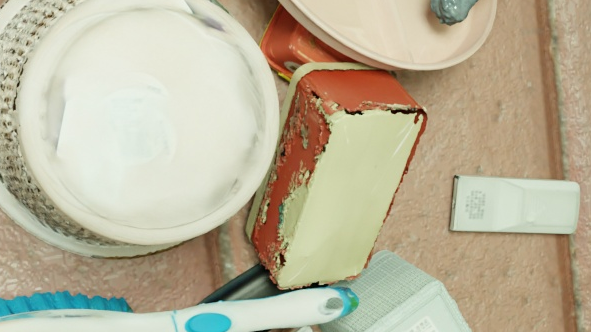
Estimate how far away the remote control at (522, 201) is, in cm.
80.7
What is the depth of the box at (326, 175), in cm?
67.5
